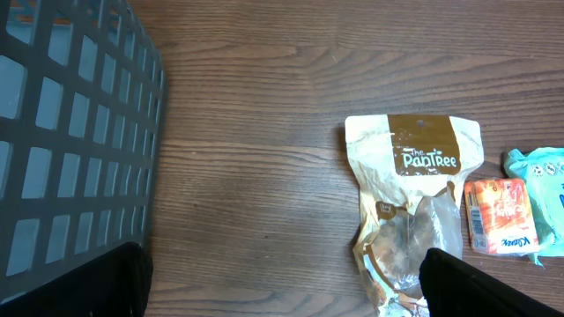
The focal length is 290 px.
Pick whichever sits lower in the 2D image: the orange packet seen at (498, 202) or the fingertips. The fingertips
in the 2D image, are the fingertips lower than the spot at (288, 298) No
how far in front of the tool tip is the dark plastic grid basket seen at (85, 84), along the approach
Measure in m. Around 0.107 metres
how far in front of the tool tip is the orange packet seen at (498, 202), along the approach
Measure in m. Around 0.172 metres
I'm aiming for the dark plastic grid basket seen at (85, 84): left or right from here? Left
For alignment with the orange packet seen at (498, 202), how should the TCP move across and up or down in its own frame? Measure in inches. 8.7 inches right, then 3.8 inches down
